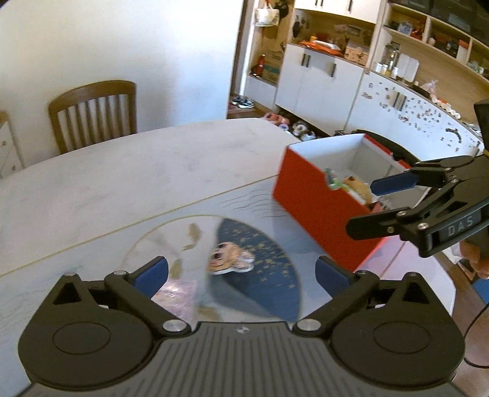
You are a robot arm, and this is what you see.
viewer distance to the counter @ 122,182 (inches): 15.5
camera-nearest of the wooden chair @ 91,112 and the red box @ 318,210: red box
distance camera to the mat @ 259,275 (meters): 0.301
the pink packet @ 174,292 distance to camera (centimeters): 22.4
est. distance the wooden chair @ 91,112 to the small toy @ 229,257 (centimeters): 108.7
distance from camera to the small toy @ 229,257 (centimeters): 28.3
